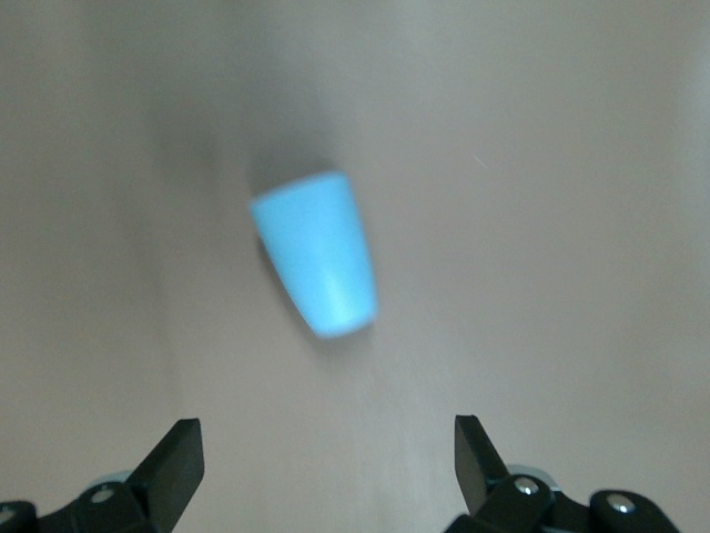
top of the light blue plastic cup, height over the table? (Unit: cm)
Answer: 6.7 cm.
